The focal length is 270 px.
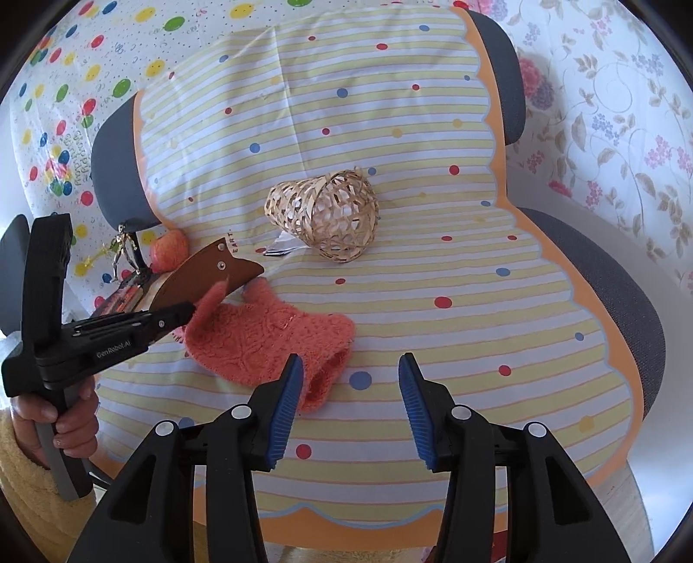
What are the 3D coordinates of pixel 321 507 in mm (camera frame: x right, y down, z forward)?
(-16, 125, 120)

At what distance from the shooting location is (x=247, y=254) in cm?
35.0

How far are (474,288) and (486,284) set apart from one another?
14mm

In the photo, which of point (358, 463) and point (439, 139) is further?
point (439, 139)

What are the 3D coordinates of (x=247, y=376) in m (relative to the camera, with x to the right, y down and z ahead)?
(-0.072, 0.058, 0.175)

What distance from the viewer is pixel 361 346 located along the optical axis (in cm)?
19.4

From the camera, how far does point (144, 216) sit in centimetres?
36.9

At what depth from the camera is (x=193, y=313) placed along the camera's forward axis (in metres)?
0.196

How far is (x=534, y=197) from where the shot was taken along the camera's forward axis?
542 mm

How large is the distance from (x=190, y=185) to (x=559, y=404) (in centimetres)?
50.0

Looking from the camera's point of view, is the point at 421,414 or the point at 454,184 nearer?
the point at 421,414

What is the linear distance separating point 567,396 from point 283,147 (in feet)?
1.306

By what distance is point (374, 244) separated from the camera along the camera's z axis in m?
0.306

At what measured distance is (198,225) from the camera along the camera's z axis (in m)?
0.391

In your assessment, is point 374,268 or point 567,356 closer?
point 567,356

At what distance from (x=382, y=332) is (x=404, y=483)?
4.42 inches

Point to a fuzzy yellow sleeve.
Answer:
[26,490]

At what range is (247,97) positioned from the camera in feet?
0.868
